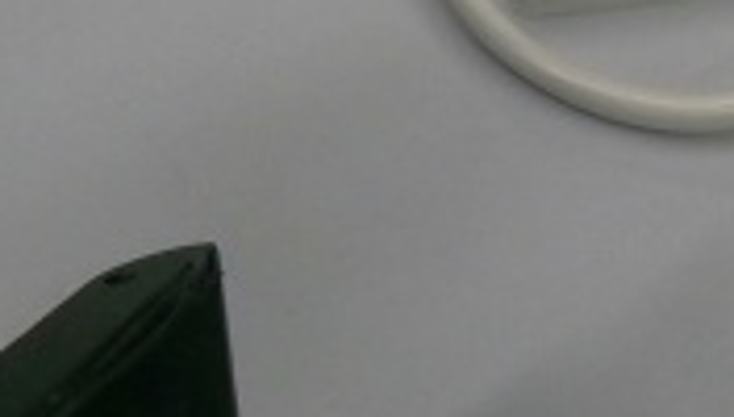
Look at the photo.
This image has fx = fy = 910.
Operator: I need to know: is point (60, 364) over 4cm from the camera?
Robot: Yes.
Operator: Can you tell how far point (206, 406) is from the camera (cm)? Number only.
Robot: 9.0
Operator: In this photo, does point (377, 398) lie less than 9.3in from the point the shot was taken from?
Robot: Yes.
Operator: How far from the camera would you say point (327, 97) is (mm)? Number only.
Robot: 182
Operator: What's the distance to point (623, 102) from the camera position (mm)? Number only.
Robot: 166
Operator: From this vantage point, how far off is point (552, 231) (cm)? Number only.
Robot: 16.0
